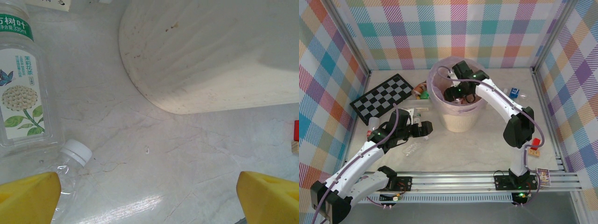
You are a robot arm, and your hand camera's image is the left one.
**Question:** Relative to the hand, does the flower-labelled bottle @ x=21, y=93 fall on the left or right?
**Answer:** The side of the gripper that the flower-labelled bottle @ x=21, y=93 is on is the left.

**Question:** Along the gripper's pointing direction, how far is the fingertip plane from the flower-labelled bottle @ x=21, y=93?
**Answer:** In the gripper's forward direction, the gap from the tips to the flower-labelled bottle @ x=21, y=93 measures 7.4 centimeters.

